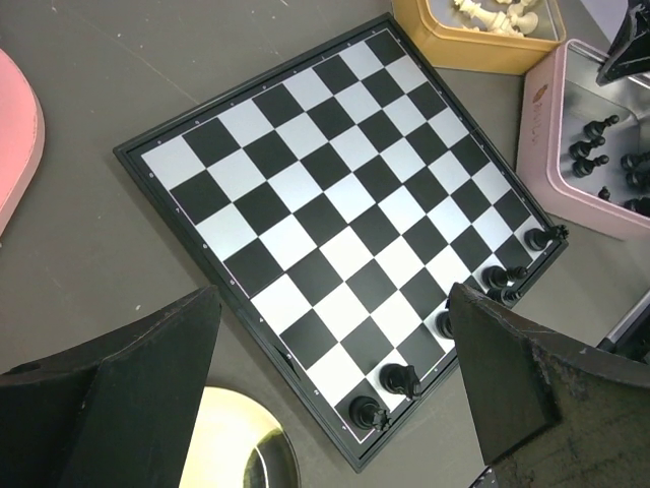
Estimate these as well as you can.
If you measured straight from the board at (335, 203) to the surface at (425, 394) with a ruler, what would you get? Close to 18.0 centimetres.
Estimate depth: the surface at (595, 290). Maybe 44.4 centimetres.
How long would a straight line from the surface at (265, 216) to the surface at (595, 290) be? It comes to 37.9 centimetres.
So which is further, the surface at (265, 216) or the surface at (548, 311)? The farther one is the surface at (548, 311).
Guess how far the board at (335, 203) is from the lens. I'd say 35.2 centimetres.
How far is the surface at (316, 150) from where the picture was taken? 36.0 centimetres.
